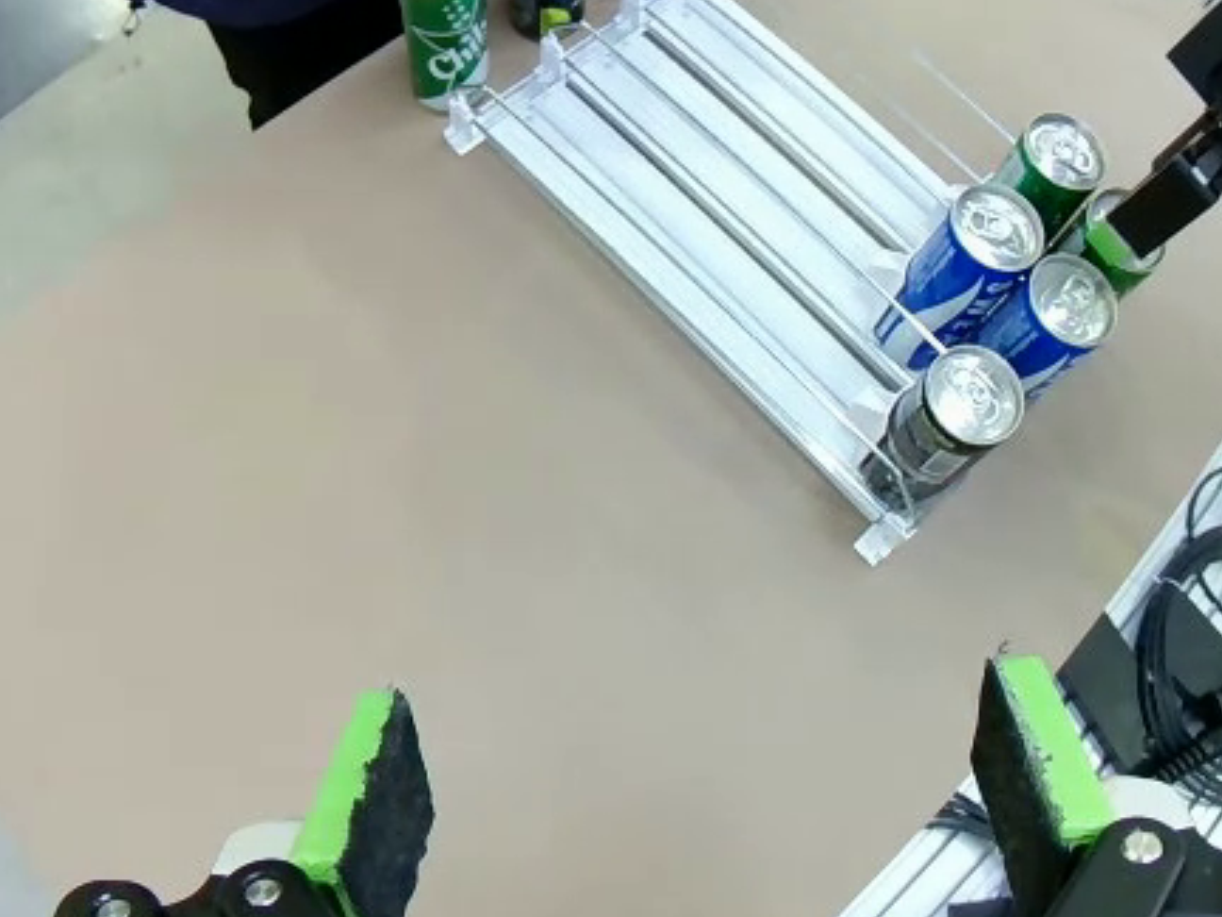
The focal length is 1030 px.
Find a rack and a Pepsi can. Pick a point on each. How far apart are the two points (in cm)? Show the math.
Rack: pixel (745, 179), depth ~ 65.1 cm
Pepsi can: pixel (977, 256), depth ~ 49.1 cm
Difference in the image plane ~ 12.2 cm
Depth difference = 65.1 - 49.1 = 16.0 cm
Straight-line distance = sqrt(difference in the image plane**2 + depth difference**2) = sqrt(12.2**2 + 16.0**2) = 20.1 cm
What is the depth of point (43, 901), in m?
1.205
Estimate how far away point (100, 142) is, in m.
1.635
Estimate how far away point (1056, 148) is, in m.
0.518
